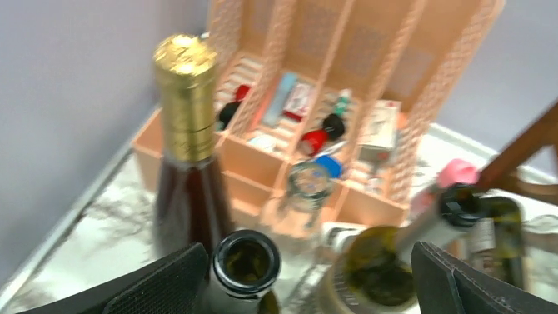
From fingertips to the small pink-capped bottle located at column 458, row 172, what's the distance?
Something like 36 cm.
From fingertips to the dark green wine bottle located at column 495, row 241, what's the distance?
Something like 41 cm.
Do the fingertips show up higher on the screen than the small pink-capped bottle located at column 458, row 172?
No.
